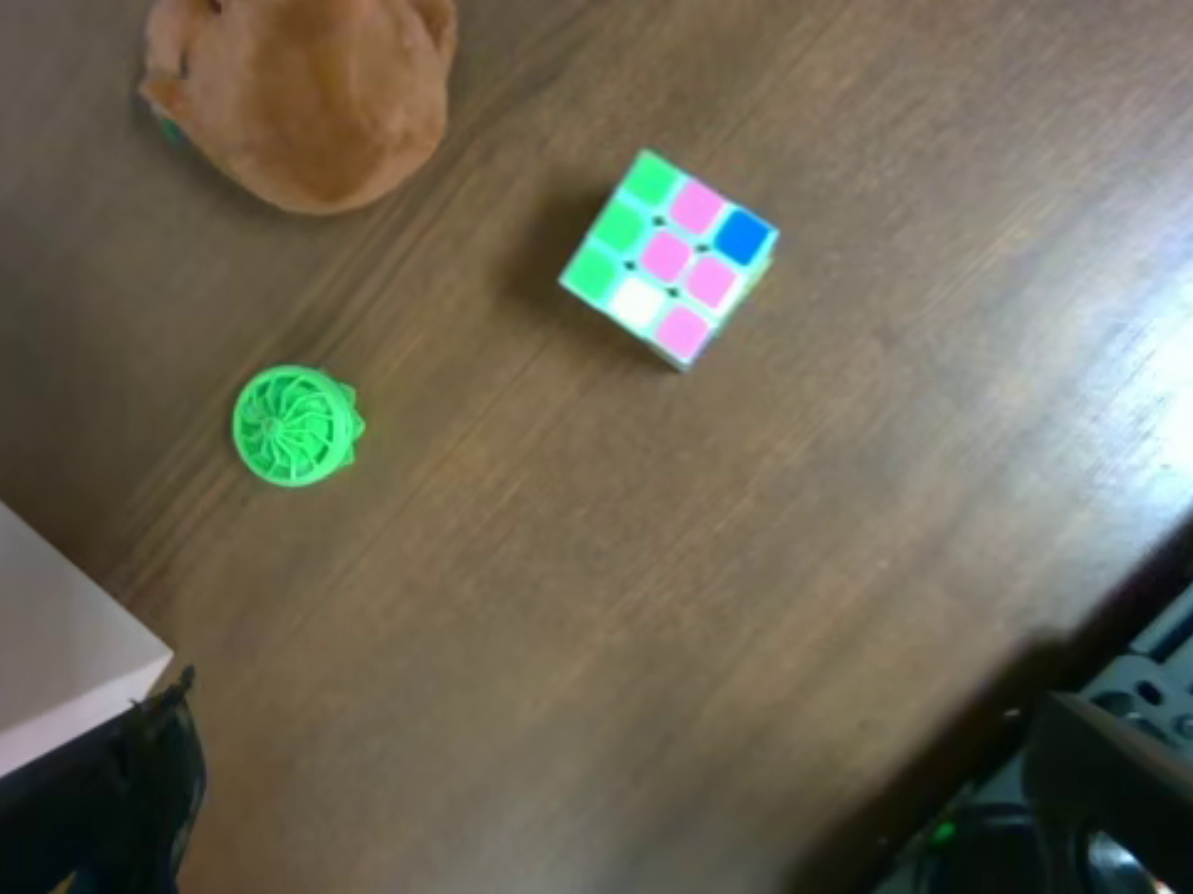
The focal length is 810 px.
Operator: Between the green disc at (297, 425) and the puzzle cube at (667, 264), which has the larger pixel column number, counting from the image's left edge: the green disc at (297, 425) or the puzzle cube at (667, 264)?
Robot: The puzzle cube
Operator: If the image were rotated 180 degrees, which side of the puzzle cube at (667, 264) would the brown plush at (297, 83) be on, right or left?
Robot: Right
Operator: Would shoving the brown plush at (297, 83) leftward bring it closer to the middle of the picture?
Robot: No
